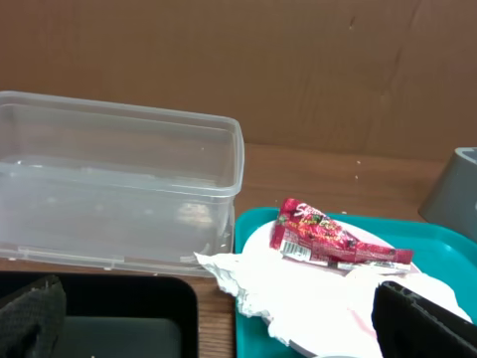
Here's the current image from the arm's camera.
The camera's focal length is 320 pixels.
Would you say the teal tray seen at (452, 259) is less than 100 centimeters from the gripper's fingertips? yes
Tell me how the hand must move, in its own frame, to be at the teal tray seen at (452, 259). right: 27.8 centimeters, then down: 18.1 centimeters, then forward: 23.2 centimeters
